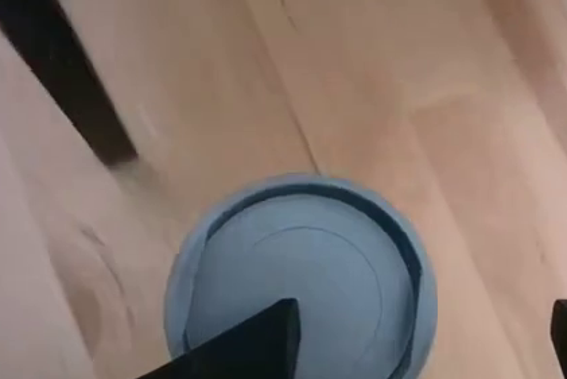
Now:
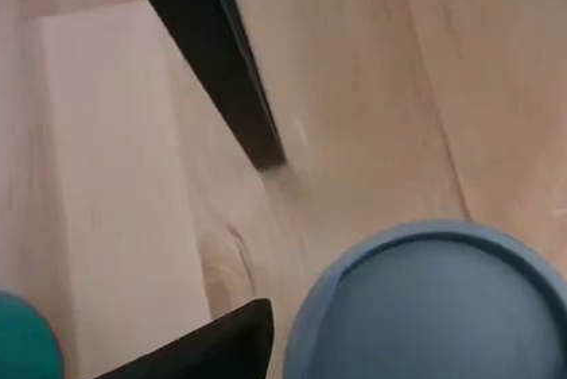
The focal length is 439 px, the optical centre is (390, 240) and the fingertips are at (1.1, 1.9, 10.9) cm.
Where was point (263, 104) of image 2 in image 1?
[103, 93]
